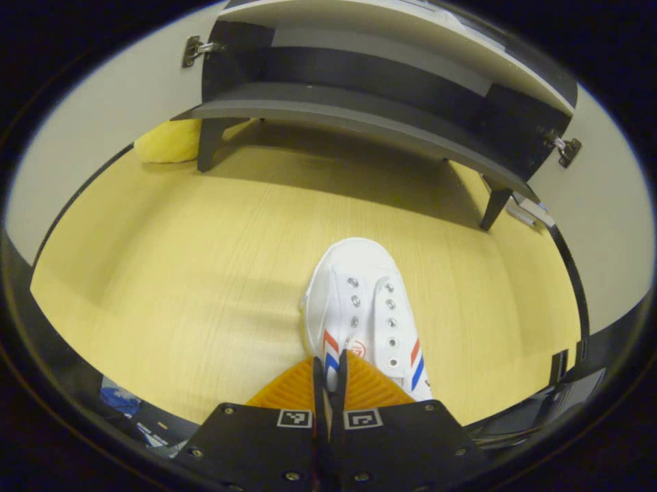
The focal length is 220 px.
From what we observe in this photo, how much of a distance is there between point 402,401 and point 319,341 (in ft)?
0.243

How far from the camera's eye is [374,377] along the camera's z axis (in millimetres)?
100

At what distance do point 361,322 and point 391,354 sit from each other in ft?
0.114

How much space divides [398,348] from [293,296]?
104mm

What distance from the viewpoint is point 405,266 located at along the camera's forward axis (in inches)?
9.00

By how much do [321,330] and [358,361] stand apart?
3.5 cm

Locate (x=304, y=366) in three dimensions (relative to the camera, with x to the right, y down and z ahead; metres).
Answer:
(-0.014, 0.083, 0.114)

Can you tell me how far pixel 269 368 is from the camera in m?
0.148

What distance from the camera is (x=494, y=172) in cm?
19.2

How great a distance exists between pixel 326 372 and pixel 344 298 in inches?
2.44

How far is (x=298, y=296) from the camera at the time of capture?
0.626 ft

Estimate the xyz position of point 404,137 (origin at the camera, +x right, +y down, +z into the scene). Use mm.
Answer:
(75, -122, 181)

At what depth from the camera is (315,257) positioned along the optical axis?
0.717 feet

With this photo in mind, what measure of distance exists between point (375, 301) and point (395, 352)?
0.047 metres

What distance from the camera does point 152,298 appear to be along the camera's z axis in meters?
0.158

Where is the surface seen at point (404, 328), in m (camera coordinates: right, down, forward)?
(0.057, 0.070, 0.146)

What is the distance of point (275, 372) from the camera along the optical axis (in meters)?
0.146

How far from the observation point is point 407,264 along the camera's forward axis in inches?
9.11
